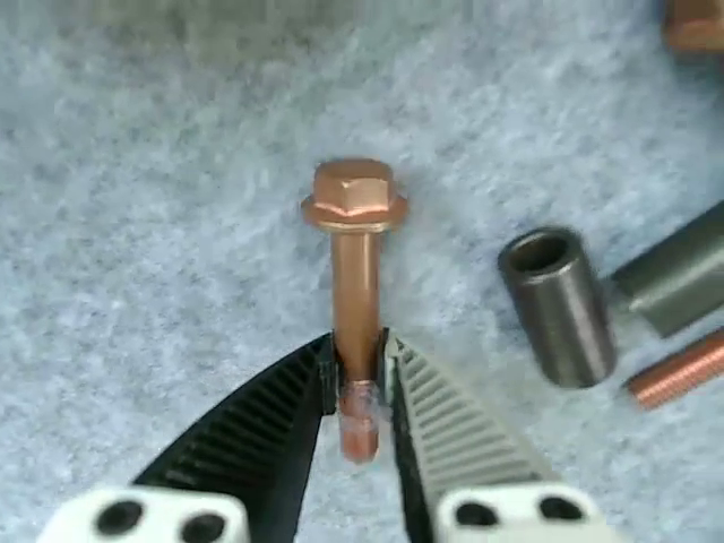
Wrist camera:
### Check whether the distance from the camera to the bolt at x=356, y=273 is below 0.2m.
Yes

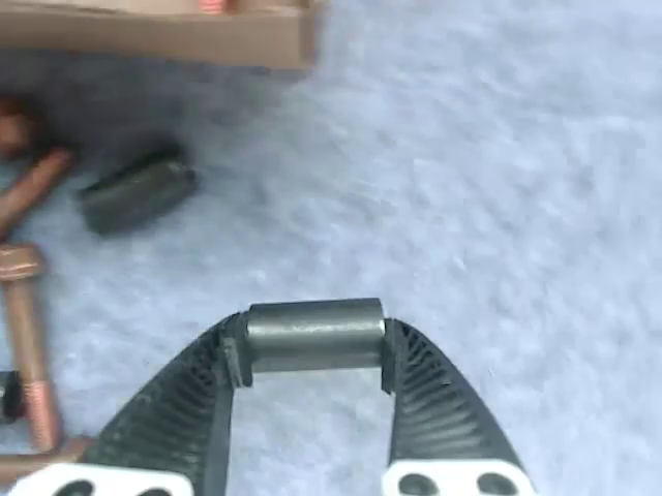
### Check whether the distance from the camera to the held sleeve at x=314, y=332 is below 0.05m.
No

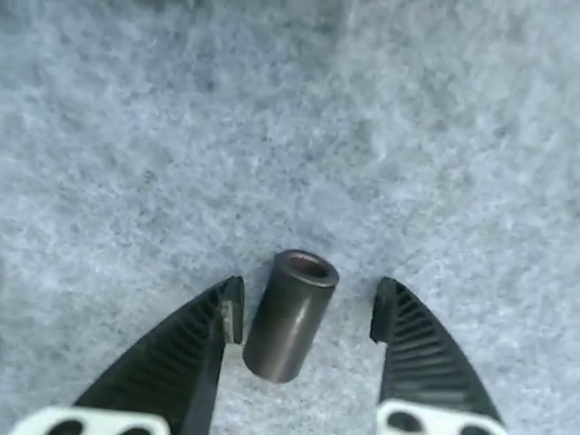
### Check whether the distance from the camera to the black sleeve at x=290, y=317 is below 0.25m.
Yes

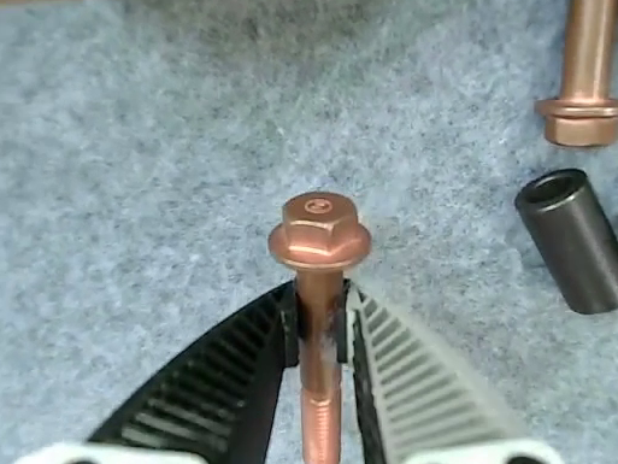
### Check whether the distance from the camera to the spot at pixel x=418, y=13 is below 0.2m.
Yes

